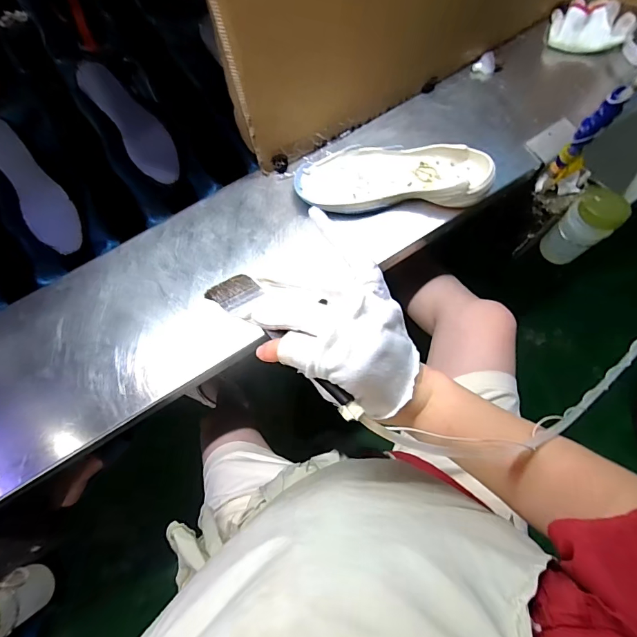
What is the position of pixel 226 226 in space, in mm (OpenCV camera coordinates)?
(-139, -139, 593)

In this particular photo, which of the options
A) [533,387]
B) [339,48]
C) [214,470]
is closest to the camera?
[339,48]

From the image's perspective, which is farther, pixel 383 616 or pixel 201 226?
pixel 201 226

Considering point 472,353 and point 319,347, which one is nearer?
point 319,347

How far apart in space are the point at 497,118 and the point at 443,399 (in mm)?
574

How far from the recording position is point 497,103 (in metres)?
0.662

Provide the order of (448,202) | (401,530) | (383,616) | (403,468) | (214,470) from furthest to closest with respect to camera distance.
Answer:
1. (214,470)
2. (448,202)
3. (403,468)
4. (401,530)
5. (383,616)

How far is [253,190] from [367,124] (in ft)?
0.719

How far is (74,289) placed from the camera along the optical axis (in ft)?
1.883

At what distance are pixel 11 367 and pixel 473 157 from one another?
0.732m

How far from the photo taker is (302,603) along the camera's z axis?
17.3 cm

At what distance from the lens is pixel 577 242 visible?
66.4 cm

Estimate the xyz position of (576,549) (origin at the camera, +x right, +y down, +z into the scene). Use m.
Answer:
(0.150, 0.134, 0.227)

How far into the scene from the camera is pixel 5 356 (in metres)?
0.558

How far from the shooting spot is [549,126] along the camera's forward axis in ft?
2.086

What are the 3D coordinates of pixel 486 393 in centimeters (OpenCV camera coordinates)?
(23.6, 10.5, 54.8)

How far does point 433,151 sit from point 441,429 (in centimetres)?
45.9

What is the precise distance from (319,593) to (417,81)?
71.5 cm

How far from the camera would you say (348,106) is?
1.957 ft

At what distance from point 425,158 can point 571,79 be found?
38.7 cm

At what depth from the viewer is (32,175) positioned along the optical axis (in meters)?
0.616

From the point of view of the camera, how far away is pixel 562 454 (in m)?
0.288

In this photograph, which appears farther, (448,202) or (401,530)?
(448,202)
